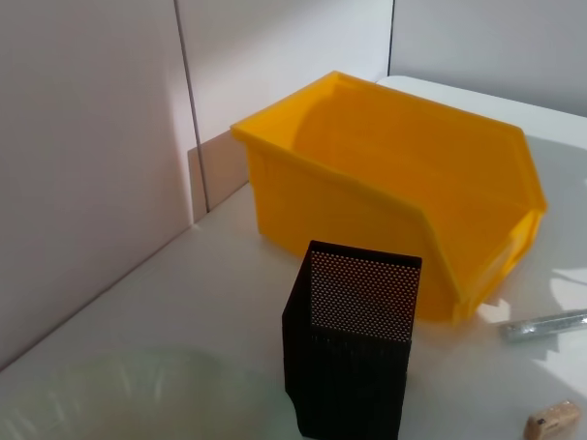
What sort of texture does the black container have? A mesh with tiny holes
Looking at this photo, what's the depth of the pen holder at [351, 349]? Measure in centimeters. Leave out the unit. 33
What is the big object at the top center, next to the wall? An empty yellow-orange plastic bin
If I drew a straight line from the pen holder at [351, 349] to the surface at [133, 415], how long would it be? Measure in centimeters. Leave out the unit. 15
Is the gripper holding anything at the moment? No gripper can be seen holding or touching anything in this view.
